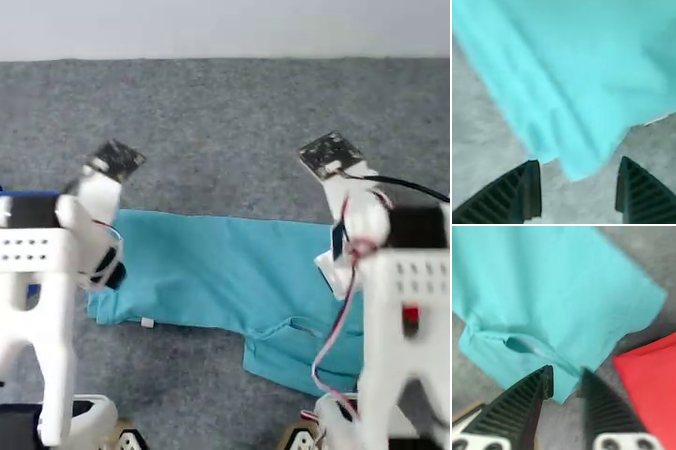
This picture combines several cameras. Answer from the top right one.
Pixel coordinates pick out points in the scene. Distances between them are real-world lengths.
Measured point to point, the point at [458, 106] and the point at [572, 6] are 8.5 cm apart.
The point at [552, 33] sits 19.6 cm from the camera.
The distance from the camera to the point at [572, 6] is 19.1 cm.
The range from the camera to the point at [593, 76] is 20.1 cm.
The picture puts the point at [458, 106] at a depth of 21.0 cm.
